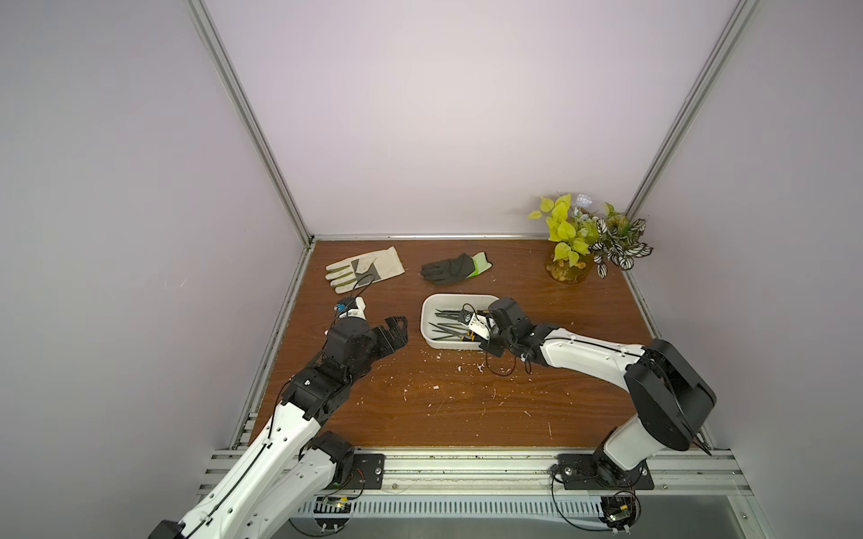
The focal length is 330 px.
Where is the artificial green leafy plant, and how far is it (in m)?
(571, 238), 0.946 m
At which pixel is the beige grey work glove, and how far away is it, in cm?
(359, 270), 113.7 cm
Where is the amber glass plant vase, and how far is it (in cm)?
(560, 270), 109.7 cm
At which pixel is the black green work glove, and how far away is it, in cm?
(455, 269), 112.7 cm
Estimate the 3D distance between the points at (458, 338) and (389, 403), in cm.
26.0
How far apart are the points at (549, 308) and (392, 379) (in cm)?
53.5
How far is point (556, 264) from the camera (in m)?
1.078
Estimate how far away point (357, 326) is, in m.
0.574
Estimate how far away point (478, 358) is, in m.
0.935
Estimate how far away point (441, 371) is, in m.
0.912
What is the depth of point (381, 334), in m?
0.662
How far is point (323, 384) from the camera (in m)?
0.530
